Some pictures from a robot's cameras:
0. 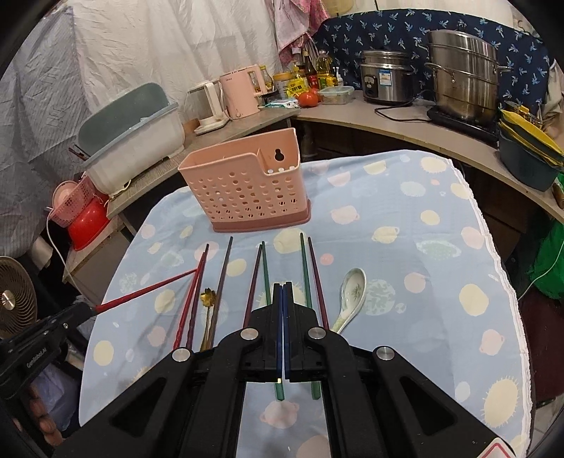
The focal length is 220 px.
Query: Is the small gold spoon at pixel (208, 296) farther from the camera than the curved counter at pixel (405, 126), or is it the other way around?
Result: The curved counter.
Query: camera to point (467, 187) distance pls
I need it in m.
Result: 0.305 m.
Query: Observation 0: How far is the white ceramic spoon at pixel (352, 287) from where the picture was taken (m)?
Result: 0.262 m.
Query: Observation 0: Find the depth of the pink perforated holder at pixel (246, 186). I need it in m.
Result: 0.313 m.
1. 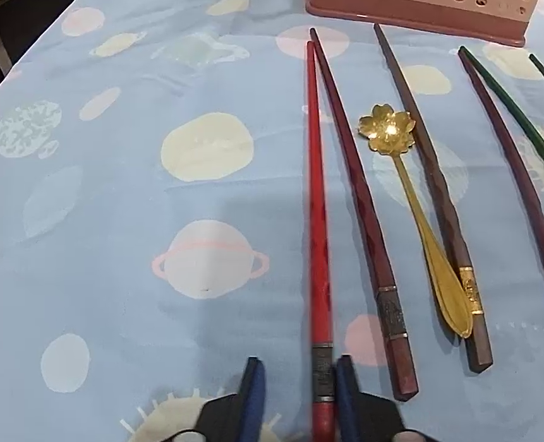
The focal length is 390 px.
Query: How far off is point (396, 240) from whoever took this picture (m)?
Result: 0.151 m.
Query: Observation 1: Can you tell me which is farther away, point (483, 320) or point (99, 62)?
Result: Point (99, 62).
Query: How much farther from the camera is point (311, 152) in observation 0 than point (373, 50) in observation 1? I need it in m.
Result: 0.788 m.
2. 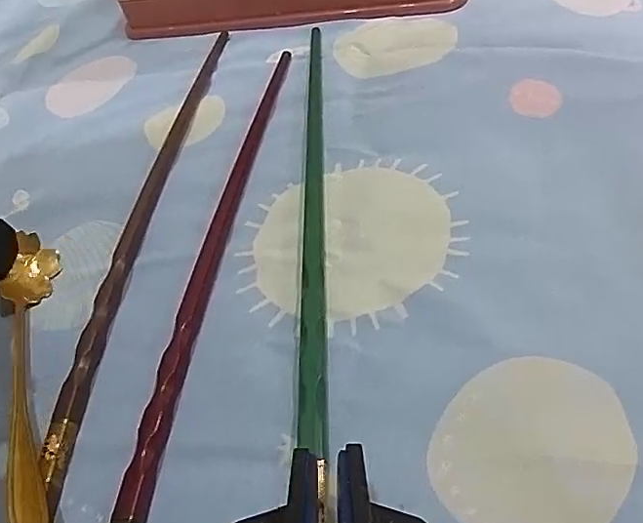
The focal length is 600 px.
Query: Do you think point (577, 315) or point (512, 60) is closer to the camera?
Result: Point (577, 315).
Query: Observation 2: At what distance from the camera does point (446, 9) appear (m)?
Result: 0.258 m.
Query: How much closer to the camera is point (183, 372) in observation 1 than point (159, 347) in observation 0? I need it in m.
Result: 0.131 m.
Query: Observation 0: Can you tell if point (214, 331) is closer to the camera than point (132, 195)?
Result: Yes.
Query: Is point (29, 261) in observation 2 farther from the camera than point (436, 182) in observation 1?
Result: Yes.
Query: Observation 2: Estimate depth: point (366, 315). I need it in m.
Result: 0.167 m.
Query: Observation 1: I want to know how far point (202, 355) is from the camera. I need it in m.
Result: 0.128 m.
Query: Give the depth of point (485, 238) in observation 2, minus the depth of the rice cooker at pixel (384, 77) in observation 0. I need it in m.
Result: -0.474 m.
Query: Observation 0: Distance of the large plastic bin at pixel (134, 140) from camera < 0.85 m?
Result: Yes.
